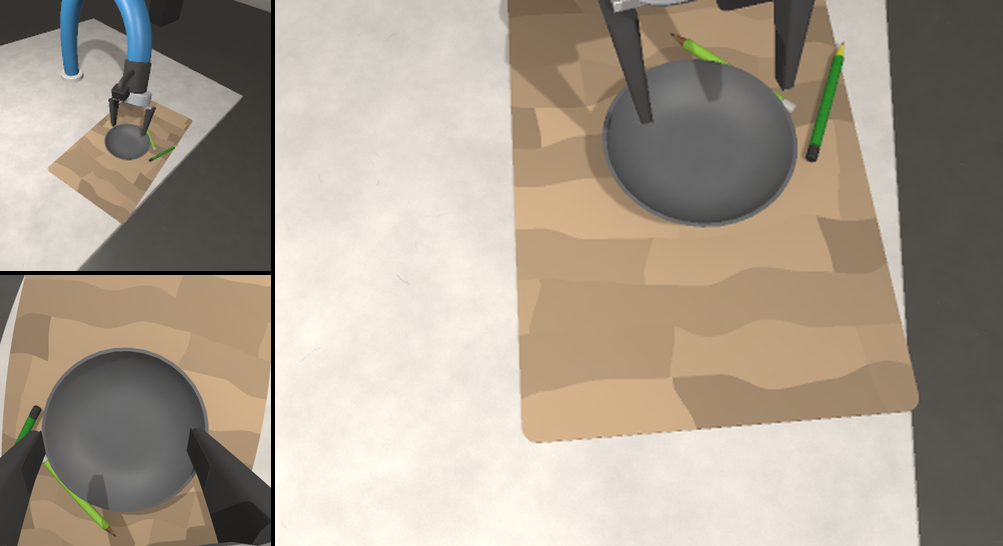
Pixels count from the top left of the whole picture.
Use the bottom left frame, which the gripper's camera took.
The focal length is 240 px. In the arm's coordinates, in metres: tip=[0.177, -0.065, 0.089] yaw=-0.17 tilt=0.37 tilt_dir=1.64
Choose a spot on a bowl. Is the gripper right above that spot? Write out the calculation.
Bowl: pixel (122, 428)
Going straight down, the gripper lands at: (123, 422)
Error right in the image ~ -0.001 m
Error up in the image ~ -0.006 m
Image right, in the arm's axes = (cos(yaw), sin(yaw)) = (cos(-0.17), sin(-0.17)) = (0.986, -0.169)
Image up, in the arm's axes = (-sin(yaw), cos(yaw)) = (0.169, 0.986)
Move = error right * image right + error up * image up = -0.001 * (0.986, -0.169) + (-0.006) * (0.169, 0.986) = (-0.002, -0.006) m
New position = tip + move = (0.177, -0.065) + (-0.002, -0.006) = (0.175, -0.071) m
Length of the move = sqrt((-0.002)**2 + (-0.006)**2) = 0.006 m
Lined up (within 0.02 m)? 0.006 < 0.02, so yes
